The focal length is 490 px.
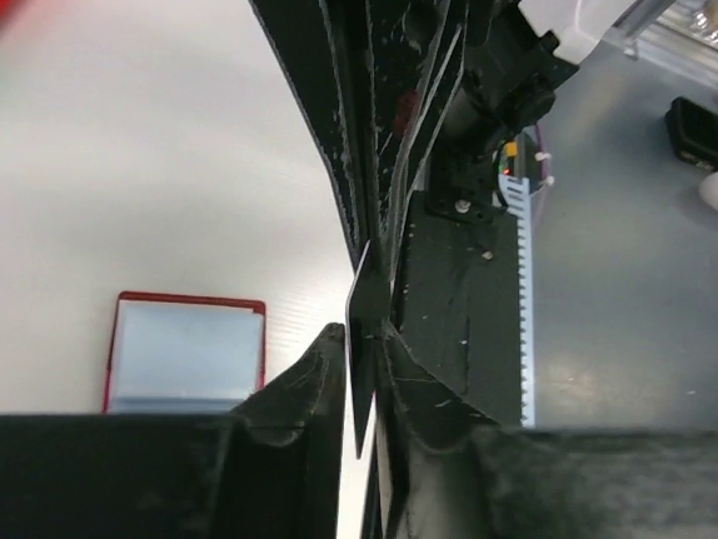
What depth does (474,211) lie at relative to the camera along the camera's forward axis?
467 millimetres

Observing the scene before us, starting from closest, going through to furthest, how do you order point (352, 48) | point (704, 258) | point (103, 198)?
point (352, 48) < point (103, 198) < point (704, 258)

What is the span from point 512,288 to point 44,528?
456 mm

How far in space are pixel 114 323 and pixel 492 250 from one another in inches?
12.86

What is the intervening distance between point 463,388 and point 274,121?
28.5 cm

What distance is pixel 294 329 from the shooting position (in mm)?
376

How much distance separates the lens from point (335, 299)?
1.303ft

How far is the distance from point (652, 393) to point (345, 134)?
0.47m

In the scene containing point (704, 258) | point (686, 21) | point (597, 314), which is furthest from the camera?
point (686, 21)

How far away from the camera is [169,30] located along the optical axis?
440 mm

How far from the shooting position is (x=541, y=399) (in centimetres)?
42.2

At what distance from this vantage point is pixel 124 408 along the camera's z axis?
1.013 feet

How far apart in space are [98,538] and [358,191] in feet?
0.37

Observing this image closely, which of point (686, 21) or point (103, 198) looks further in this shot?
point (686, 21)

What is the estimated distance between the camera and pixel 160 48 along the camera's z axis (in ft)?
1.41

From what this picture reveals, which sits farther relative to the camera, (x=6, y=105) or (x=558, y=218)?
(x=558, y=218)

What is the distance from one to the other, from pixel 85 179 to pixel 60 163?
22 millimetres

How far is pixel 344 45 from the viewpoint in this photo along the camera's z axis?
4.37 inches

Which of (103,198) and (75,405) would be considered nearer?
(75,405)

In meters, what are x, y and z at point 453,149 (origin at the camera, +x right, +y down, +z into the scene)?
(0.092, -0.117, 0.478)

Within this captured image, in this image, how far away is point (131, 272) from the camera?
1.152 feet

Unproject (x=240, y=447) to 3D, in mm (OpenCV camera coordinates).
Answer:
(-10, 15, 41)

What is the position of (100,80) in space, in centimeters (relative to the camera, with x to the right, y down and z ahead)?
(-21.3, -15.6, 39.8)
